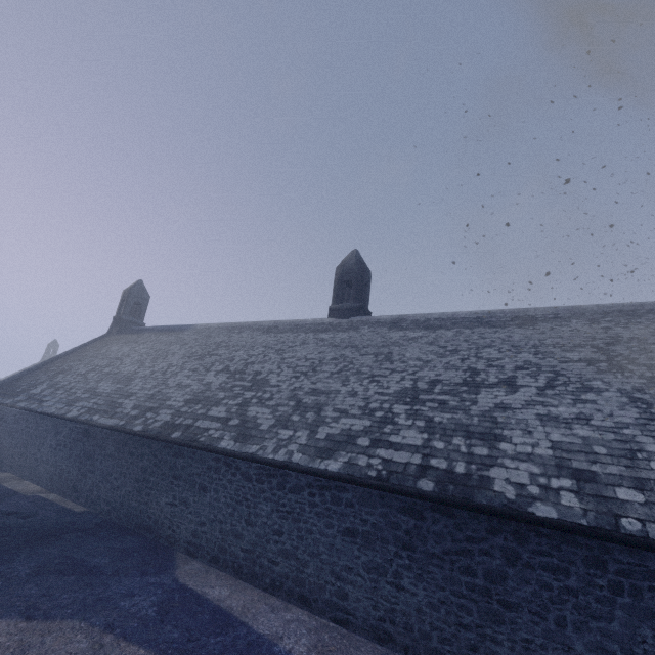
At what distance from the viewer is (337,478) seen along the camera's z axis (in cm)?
752

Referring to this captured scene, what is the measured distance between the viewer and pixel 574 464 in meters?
6.38

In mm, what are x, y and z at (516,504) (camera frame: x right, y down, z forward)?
(3421, 3199, 5934)

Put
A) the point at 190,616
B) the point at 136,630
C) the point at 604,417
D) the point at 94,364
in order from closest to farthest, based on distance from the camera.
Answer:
the point at 136,630 < the point at 190,616 < the point at 604,417 < the point at 94,364

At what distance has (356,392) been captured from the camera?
1048 cm

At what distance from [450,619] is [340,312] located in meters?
12.5

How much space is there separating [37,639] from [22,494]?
9626 mm

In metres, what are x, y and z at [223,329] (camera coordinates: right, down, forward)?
(-6.37, 0.09, 20.08)

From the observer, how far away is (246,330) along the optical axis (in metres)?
19.0

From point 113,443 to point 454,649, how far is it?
39.5 feet

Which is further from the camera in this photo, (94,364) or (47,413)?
(94,364)

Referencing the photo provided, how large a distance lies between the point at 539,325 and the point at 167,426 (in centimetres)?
1350

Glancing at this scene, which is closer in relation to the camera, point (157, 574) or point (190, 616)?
point (190, 616)

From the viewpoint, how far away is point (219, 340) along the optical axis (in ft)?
60.0

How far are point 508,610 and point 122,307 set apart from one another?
28.8 metres

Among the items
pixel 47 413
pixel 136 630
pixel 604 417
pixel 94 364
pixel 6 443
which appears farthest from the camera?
pixel 94 364

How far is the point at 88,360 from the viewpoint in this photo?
66.5 ft

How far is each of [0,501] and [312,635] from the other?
39.6 ft

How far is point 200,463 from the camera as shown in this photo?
32.3 ft

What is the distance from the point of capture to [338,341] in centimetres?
1472

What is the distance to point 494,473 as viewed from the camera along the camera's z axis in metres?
6.61

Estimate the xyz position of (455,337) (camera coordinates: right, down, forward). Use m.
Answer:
(4.87, 0.37, 12.42)
